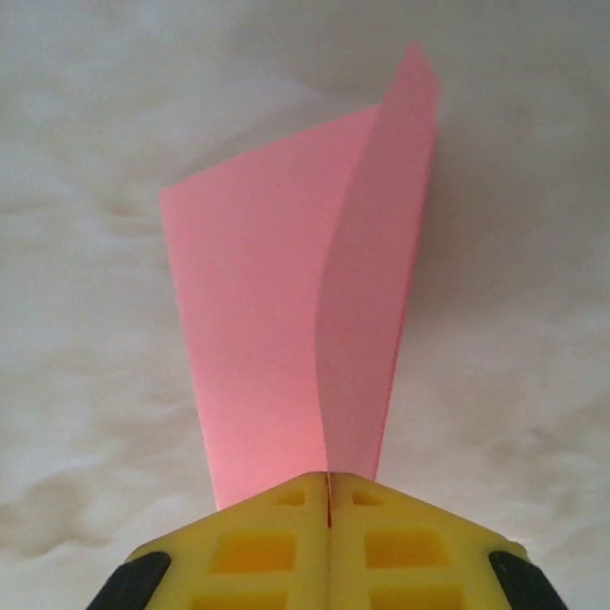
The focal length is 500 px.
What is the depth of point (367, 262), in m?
0.146
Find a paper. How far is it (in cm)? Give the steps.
Position in the image: (292, 235)
Opposite edges: (179, 303), (414, 259)
Span in the image = √((414 − 179)² + (303 − 259)²) = 239 px
True span ≈ 7.2 cm
Distance from the camera = focal length × true span ÷ span in the image = 500 × 7.2 ÷ 239 = 15.1 cm
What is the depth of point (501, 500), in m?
0.147
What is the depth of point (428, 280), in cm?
14.4
